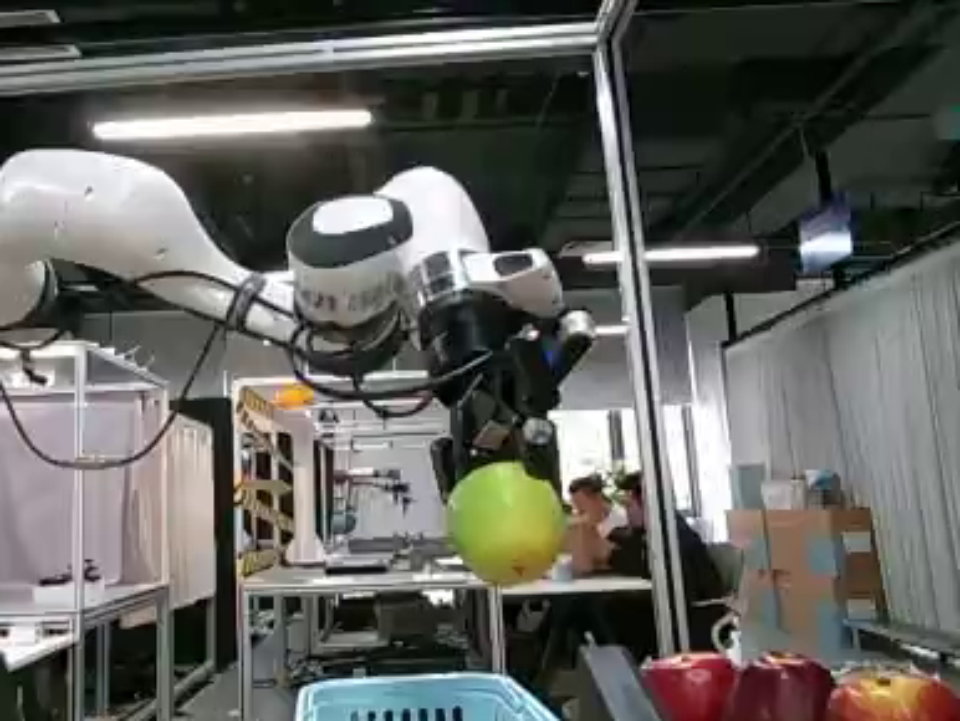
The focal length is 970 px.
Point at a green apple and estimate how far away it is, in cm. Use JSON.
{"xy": [506, 515], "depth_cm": 69.0}
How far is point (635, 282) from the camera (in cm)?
154.2
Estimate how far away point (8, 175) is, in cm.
84.2
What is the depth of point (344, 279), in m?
0.777
